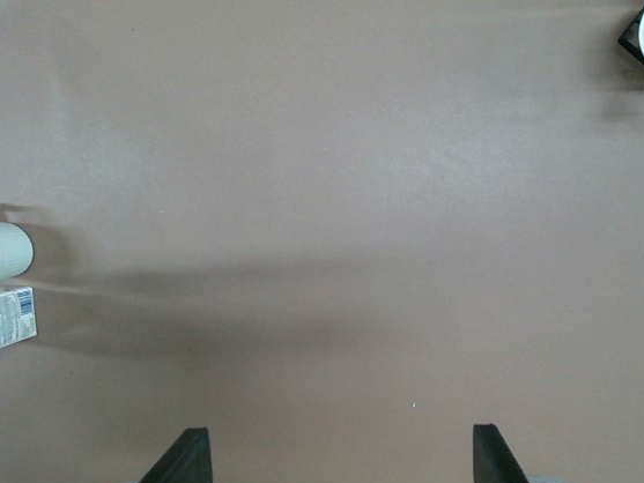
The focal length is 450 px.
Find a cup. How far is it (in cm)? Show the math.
Location: (16, 250)
Edges: (16, 225), (16, 275)
Apparent size = 275 - 225 = 50 px
Real size ~ 6.7 cm
Depth = focal length * real size / apparent size = 450 * 6.7 / 50 = 60.3 cm
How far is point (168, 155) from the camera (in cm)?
59.4
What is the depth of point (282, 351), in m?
0.633
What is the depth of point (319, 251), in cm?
61.0
